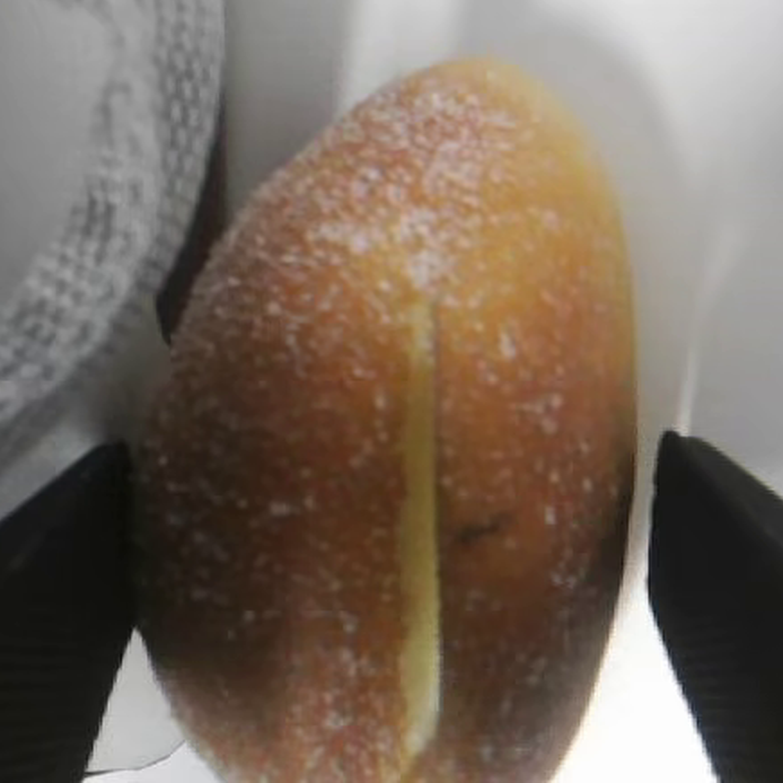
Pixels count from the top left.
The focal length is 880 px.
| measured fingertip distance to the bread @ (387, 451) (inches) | 1.1 |
